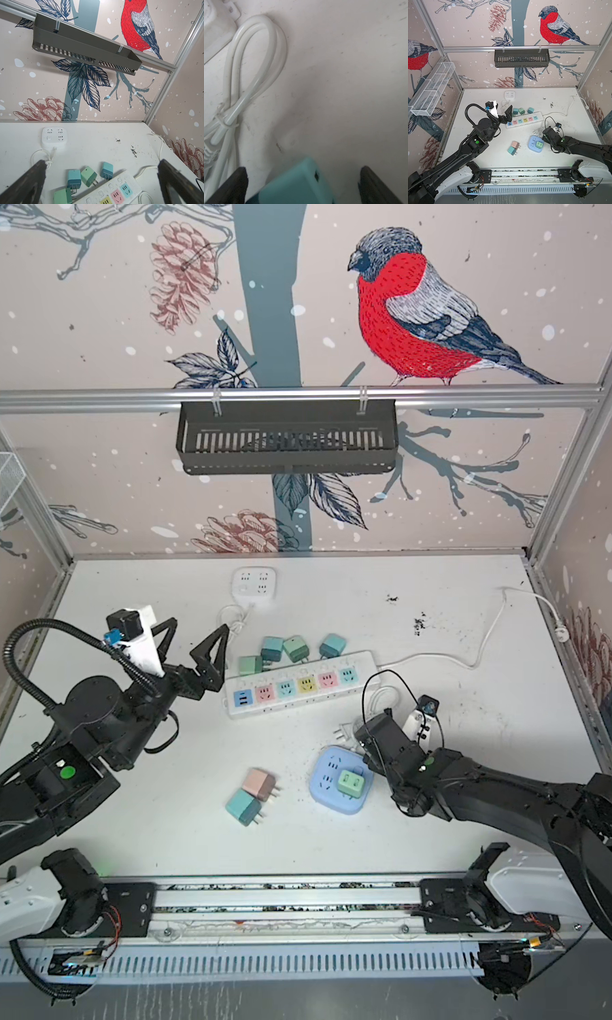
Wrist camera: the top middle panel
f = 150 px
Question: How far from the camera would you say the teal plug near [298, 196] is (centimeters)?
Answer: Its depth is about 8.8 cm.

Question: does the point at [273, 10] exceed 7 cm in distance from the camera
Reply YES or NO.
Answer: YES

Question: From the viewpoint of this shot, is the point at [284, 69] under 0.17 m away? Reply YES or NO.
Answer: YES

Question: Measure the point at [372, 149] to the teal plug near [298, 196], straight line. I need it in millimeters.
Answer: I'd say 54 mm.

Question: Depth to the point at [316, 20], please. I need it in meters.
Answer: Roughly 0.117 m from the viewpoint.

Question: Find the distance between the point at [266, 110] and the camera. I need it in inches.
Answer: Its depth is about 4.8 in.

